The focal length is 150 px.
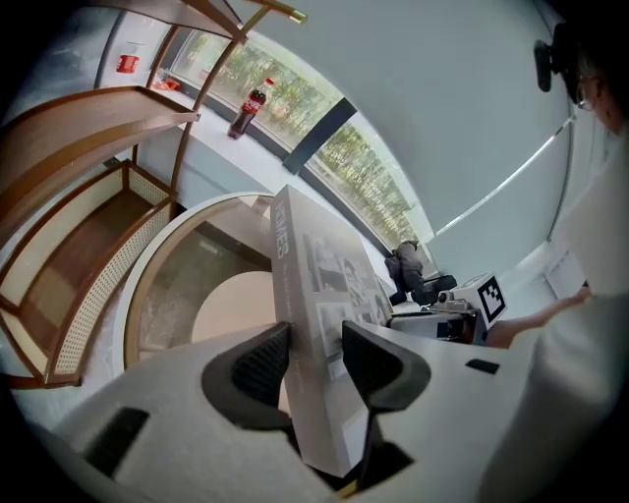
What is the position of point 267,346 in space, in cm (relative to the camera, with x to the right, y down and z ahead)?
(-2.4, 5.0, 6.7)

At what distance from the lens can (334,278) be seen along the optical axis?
0.396ft

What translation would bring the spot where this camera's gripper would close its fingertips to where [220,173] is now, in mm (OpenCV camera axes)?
(-290, -284, 267)

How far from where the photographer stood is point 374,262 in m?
0.817

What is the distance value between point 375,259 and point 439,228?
0.434m

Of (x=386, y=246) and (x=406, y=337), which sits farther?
(x=386, y=246)

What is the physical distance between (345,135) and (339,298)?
2.418ft

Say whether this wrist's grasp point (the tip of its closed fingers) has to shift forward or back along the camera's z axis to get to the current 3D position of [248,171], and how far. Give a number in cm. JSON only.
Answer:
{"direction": "forward", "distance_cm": 28.1}

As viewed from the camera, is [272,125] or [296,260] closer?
[296,260]

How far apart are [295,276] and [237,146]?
548 mm

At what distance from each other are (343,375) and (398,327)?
0.116 m

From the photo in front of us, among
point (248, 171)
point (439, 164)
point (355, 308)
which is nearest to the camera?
point (355, 308)

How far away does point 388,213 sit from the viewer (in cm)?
86.7

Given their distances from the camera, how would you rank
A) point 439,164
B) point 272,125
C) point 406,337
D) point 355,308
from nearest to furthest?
point 406,337 < point 355,308 < point 439,164 < point 272,125

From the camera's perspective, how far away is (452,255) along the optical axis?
2.841 feet

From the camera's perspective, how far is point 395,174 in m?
0.677

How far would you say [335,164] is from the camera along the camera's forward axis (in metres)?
0.690

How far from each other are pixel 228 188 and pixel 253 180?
0.094m

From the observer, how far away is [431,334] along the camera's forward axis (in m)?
0.147

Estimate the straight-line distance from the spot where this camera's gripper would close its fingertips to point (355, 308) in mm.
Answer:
30

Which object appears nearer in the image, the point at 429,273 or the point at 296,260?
the point at 296,260

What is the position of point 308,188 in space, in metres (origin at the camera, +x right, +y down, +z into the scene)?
(-0.028, -0.286, 0.659)

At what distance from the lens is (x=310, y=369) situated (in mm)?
82

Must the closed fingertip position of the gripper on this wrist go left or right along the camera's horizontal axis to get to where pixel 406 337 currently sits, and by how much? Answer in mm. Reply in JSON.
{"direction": "right", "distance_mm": 40}

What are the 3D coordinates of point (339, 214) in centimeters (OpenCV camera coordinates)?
(13.8, -19.1, 79.2)

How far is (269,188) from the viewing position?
0.429 metres

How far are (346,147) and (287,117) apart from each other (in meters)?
0.320
